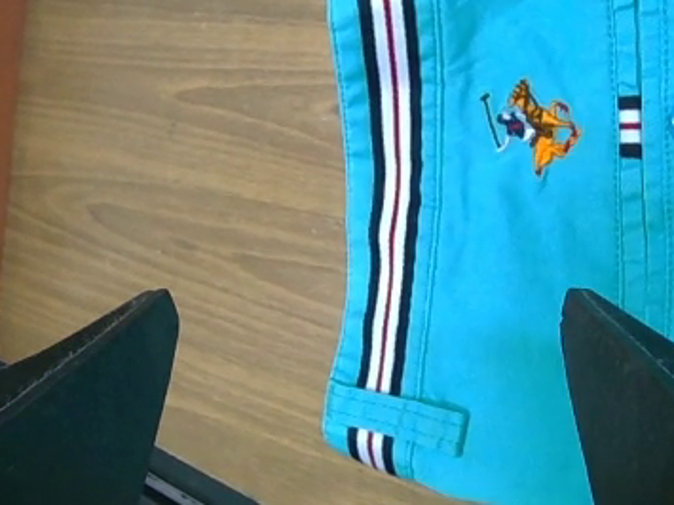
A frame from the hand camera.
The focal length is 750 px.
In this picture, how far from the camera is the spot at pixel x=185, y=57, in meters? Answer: 0.371 meters.
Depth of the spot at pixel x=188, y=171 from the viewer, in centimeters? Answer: 37.3 centimeters.
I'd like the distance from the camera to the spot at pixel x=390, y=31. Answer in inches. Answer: 9.6 inches.
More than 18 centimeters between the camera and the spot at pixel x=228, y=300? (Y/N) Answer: Y.
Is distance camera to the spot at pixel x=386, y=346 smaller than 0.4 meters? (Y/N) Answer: Y.
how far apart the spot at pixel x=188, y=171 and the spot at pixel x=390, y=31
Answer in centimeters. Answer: 16.1 centimeters.
